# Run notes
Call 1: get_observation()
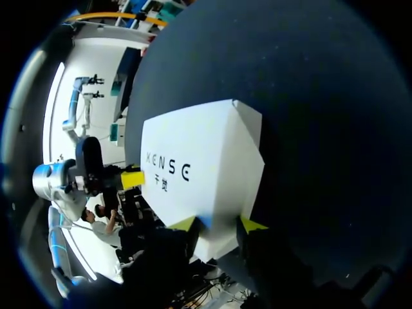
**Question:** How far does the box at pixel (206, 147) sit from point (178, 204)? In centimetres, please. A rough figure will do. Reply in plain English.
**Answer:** Best guess: 7 cm.

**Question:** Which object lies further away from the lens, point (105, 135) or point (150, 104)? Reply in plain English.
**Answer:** Point (105, 135) is more distant.

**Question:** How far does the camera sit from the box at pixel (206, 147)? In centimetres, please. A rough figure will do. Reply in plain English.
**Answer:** The camera is 10 cm from the box at pixel (206, 147).

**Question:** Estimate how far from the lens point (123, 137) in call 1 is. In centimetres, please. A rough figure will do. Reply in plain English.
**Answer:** Around 221 cm.

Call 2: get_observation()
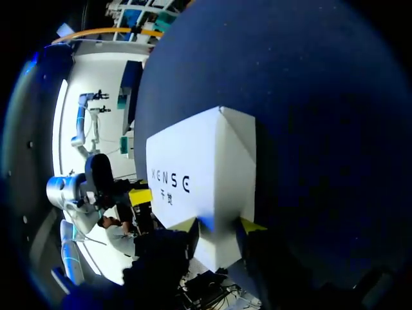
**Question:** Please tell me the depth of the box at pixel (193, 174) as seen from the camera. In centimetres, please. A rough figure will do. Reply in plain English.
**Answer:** Roughly 11 cm.

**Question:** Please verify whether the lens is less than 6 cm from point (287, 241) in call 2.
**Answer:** No

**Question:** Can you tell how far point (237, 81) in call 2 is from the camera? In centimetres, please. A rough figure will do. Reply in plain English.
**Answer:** 12 cm.

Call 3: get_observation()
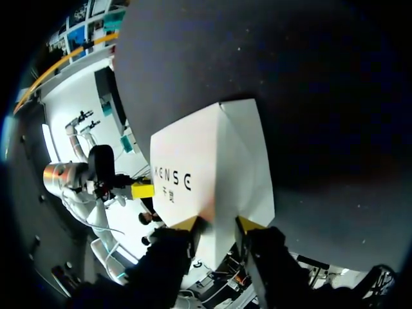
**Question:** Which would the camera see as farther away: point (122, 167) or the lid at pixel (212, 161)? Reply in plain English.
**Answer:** Point (122, 167) is further.

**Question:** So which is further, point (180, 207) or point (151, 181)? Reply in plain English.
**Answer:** Farther: point (151, 181)

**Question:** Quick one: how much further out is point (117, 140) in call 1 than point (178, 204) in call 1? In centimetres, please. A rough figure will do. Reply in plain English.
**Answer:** I'd say 199 cm.

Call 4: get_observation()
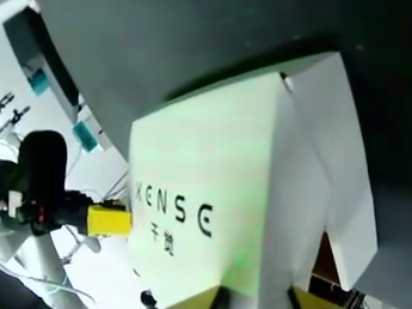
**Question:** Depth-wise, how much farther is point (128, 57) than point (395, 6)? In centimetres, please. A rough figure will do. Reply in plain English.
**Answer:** Looks like 21 cm.

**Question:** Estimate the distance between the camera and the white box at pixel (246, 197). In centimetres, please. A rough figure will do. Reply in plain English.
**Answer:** Somewhere near 9 cm.

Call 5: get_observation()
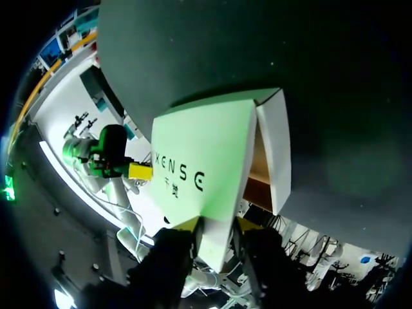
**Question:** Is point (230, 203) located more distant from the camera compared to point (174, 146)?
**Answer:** No

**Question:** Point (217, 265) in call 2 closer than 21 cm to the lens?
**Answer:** Yes

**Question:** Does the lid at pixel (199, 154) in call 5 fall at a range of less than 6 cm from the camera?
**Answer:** No

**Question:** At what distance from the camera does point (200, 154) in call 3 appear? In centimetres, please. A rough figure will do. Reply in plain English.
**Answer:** Roughly 10 cm.

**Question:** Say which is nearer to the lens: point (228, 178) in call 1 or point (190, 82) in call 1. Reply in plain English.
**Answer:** Point (228, 178) in call 1 sits closer.

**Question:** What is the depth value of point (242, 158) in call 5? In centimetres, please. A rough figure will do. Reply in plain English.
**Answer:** It's roughly 8 cm from the lens.

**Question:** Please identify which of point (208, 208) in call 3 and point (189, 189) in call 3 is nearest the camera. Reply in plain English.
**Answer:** It's point (208, 208) in call 3.

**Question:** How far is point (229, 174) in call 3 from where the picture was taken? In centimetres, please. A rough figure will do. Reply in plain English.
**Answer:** Close to 9 cm.

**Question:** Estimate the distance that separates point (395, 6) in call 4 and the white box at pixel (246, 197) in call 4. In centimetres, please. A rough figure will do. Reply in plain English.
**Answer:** That's roughly 9 cm.

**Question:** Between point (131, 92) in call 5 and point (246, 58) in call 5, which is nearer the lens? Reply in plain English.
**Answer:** point (246, 58) in call 5

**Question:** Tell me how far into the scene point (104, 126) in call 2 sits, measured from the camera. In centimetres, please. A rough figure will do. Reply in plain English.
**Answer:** About 206 cm.

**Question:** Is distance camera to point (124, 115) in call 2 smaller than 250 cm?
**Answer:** Yes

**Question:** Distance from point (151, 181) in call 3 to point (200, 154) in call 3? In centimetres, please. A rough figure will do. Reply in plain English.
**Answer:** They're about 18 cm apart.

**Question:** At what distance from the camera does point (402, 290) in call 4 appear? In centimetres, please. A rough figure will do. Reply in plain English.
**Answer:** 14 cm from the camera.

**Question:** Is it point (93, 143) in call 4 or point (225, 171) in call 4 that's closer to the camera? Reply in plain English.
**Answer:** Closer: point (225, 171) in call 4

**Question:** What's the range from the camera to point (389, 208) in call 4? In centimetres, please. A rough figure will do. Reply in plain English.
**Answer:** About 12 cm from the camera.

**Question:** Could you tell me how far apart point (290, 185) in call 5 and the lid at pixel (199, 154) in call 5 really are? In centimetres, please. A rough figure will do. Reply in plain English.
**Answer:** It comes to 13 cm.

